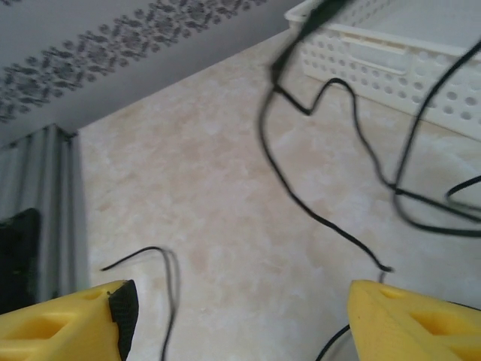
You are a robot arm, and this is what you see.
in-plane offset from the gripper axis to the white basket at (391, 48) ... Right 13.3 cm, up 6.7 cm.
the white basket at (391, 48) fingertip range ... 26.1 cm.
